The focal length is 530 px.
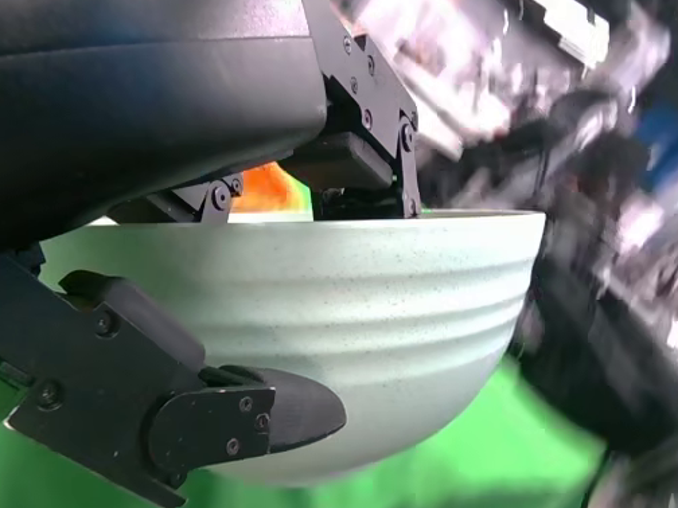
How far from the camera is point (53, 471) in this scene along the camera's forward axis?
0.248 meters

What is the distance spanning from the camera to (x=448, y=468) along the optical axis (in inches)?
17.87

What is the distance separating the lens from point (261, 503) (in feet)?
1.010

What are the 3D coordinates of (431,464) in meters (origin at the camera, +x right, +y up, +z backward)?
(0.079, -0.181, -0.441)

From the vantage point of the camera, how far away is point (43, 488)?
0.784ft

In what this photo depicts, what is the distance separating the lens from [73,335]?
0.216 feet

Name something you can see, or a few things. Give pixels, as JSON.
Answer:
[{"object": "bowl", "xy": [357, 319]}]

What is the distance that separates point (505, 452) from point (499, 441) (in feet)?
0.041

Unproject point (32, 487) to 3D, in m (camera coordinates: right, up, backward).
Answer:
(-0.142, -0.108, -0.236)

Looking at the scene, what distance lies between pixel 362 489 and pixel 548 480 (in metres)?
0.285

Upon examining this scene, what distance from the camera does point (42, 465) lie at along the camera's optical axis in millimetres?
246

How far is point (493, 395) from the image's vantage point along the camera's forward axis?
62.1 cm

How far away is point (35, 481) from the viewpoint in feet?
0.783
